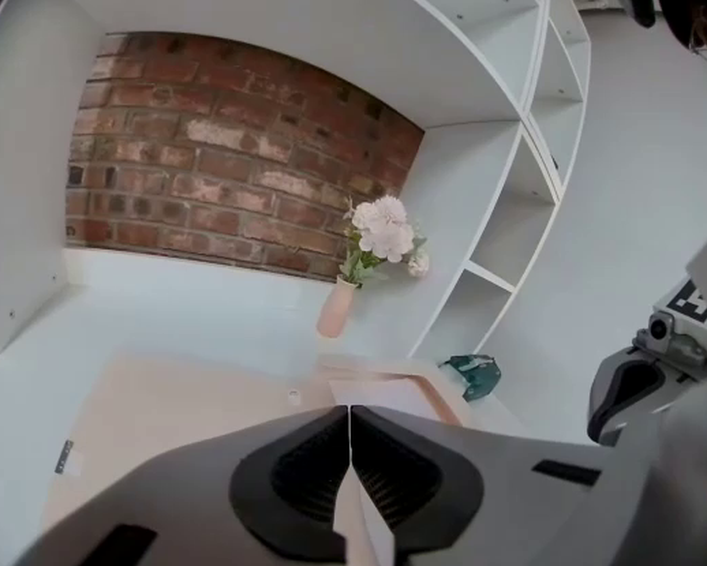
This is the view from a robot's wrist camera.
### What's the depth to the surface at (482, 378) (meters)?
0.346 meters

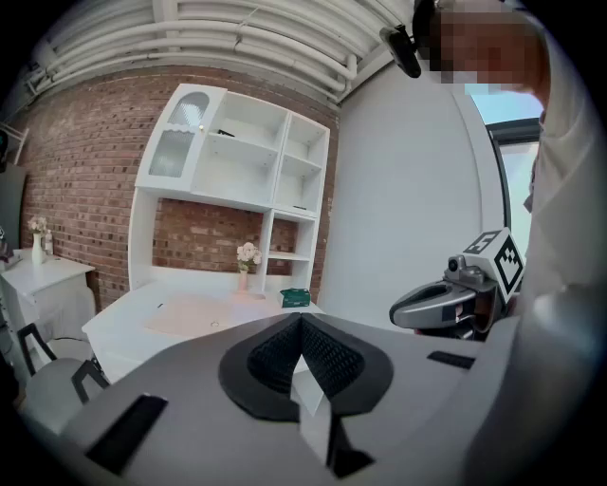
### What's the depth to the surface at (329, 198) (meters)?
1.292 meters

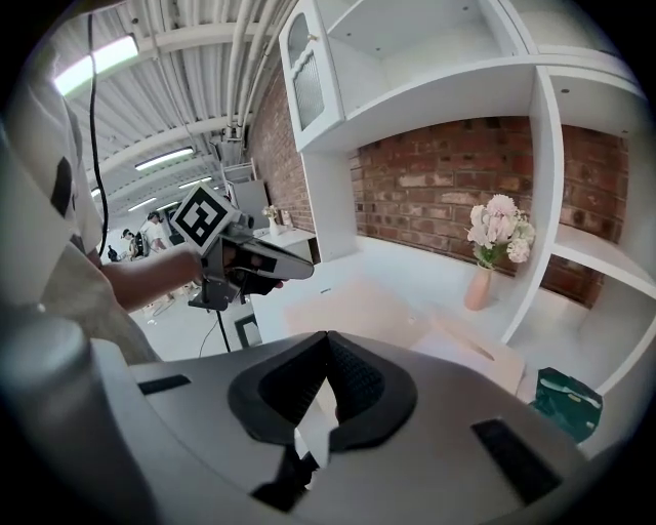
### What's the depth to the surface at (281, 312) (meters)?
0.470 meters

